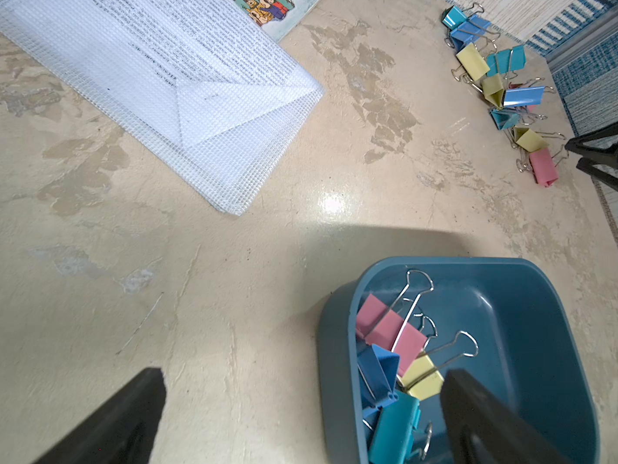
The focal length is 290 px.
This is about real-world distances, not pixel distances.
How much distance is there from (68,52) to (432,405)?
387 mm

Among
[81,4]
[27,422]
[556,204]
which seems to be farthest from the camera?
[556,204]

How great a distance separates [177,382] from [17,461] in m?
0.07

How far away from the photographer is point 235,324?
0.689 feet

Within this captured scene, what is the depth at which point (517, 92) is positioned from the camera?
0.43 m

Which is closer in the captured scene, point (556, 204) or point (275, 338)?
point (275, 338)

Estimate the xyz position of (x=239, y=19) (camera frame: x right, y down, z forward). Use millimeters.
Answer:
(-64, -182, 259)

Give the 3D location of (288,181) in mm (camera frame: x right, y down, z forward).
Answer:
(-19, -43, 259)

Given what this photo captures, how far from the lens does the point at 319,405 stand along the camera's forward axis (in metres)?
0.22

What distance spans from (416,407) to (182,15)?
13.89 inches

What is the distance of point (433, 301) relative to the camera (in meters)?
0.29

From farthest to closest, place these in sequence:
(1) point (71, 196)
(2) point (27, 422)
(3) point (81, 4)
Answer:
(3) point (81, 4)
(1) point (71, 196)
(2) point (27, 422)

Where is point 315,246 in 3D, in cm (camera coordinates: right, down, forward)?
(0.5, 1.1, 25.3)

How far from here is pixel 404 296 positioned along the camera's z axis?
28.0 centimetres

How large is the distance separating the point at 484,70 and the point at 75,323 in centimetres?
57.6

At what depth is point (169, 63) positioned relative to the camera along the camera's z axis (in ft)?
0.76

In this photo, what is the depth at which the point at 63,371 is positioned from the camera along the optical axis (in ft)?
0.54

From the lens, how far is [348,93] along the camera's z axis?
32.3 centimetres

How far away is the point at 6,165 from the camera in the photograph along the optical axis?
0.576 ft

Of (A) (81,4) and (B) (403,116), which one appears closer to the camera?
(A) (81,4)

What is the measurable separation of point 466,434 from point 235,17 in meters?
0.31

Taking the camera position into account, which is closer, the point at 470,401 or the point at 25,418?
the point at 470,401

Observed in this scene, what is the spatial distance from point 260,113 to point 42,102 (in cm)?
15.1
